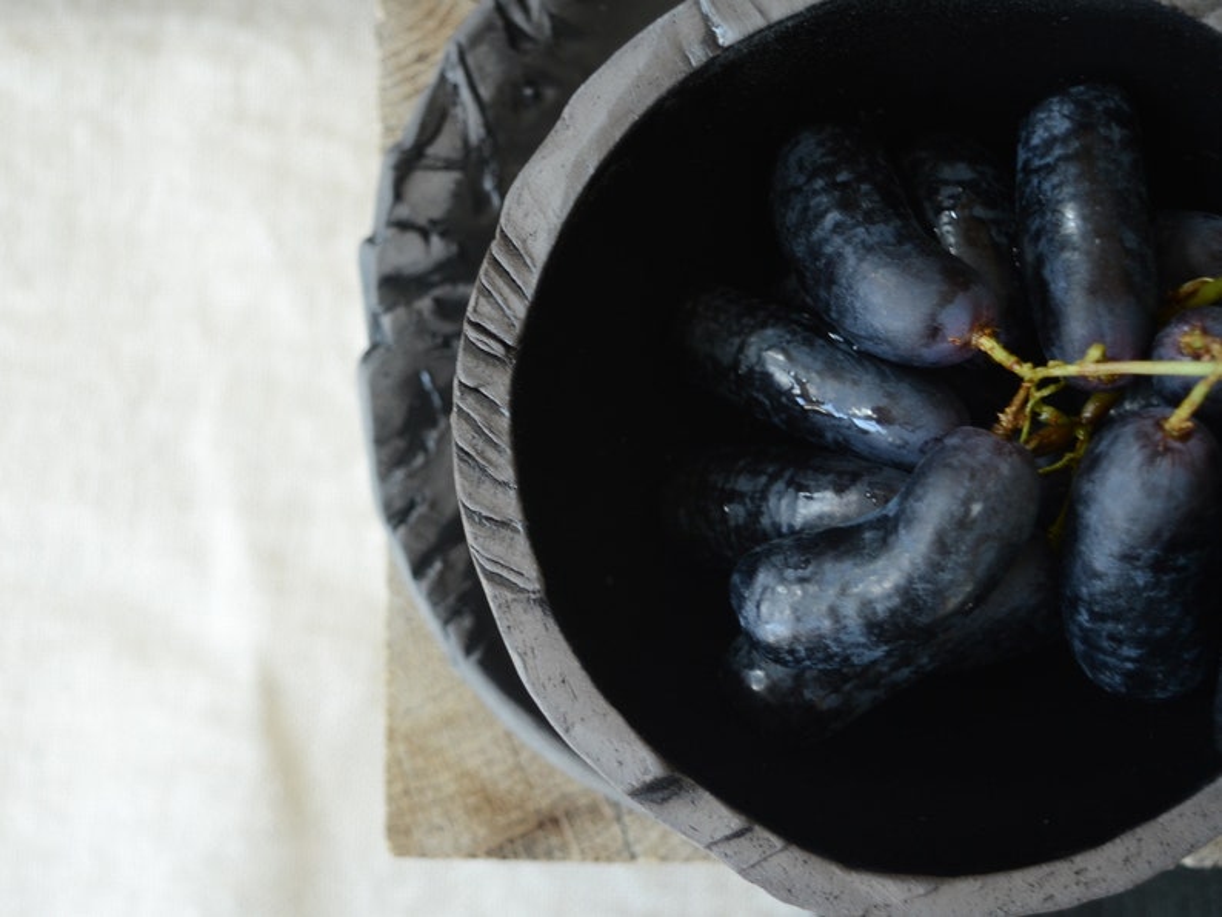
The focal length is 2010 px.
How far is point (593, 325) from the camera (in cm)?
25.1
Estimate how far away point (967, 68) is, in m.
0.247
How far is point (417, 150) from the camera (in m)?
0.291
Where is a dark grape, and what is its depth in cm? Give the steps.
Pixel: (899, 668)
Opposite edges: (745, 711), (1053, 597)
Size in pixels = sqrt((1053 - 745)^2 + (711 - 597)^2) = 328 px
True size: about 3.9 cm
Depth = focal length * true size / size in pixels = 2010 * 3.9 / 328 = 23.9 cm
